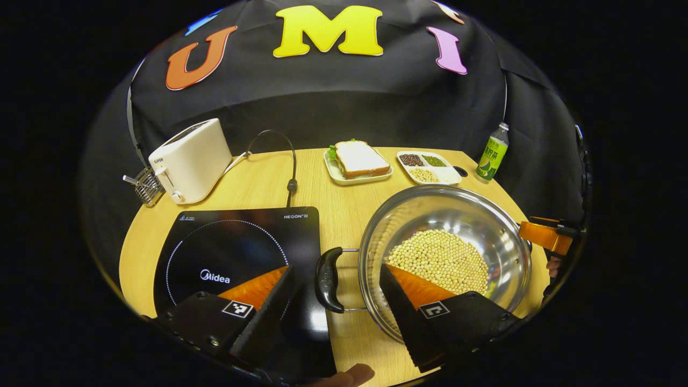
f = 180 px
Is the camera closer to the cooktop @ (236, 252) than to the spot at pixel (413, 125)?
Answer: Yes.
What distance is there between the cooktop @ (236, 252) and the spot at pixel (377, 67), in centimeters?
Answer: 60.9 centimeters.
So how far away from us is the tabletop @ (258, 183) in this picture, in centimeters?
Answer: 35.1 centimeters.
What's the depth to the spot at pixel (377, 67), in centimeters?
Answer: 37.6 centimeters.
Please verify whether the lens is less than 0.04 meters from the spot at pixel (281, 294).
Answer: No.
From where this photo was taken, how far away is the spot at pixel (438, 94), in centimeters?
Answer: 41.9 centimeters.
